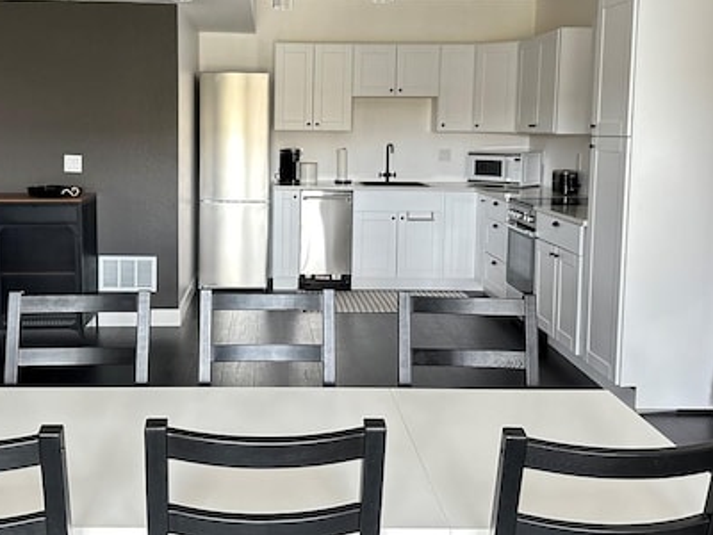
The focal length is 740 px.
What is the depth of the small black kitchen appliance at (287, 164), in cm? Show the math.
Opposite edges: (289, 147), (288, 185)
Actual size ~ 35.9 cm
Size in the image = sqrt((289 - 288)**2 + (185 - 147)**2) = 38 px
Depth = focal length * actual size / size in the image = 740 * 35.9 / 38 = 699.1 cm
